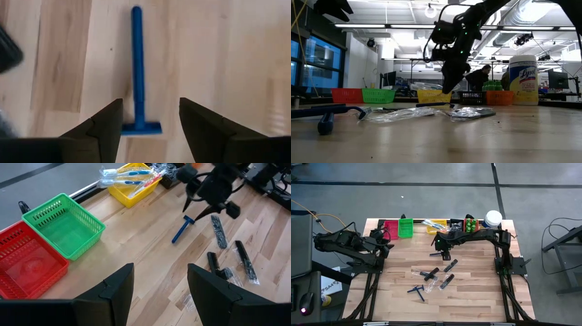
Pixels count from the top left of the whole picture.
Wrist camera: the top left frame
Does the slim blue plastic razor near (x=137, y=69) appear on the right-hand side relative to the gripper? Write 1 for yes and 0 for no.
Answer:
0
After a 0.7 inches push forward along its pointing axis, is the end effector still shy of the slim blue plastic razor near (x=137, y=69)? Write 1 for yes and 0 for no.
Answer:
1
